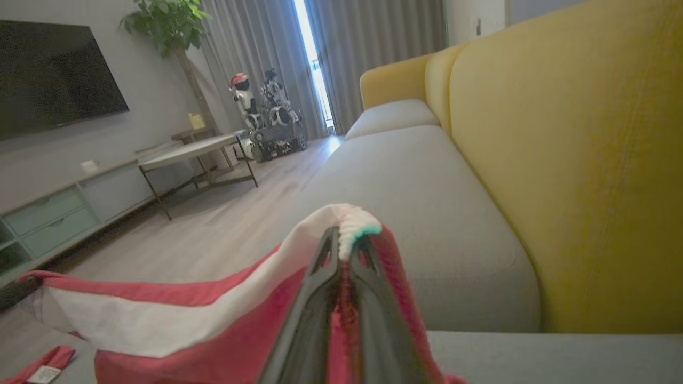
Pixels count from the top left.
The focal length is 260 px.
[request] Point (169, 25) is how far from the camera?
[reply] ~8.4 feet.
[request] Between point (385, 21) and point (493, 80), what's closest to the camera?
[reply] Point (493, 80).
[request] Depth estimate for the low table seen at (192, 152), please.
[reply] ~6.1 feet.
